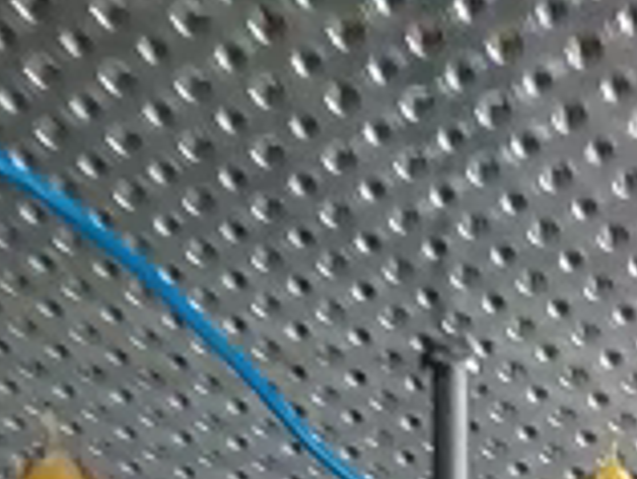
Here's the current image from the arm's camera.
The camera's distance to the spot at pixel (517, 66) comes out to 32 centimetres.
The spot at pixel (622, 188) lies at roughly 34 centimetres from the camera.
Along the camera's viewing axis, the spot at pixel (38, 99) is 34 centimetres out.
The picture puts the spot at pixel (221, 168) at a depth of 35 centimetres.
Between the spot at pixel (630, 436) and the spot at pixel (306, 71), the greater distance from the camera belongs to the spot at pixel (630, 436).
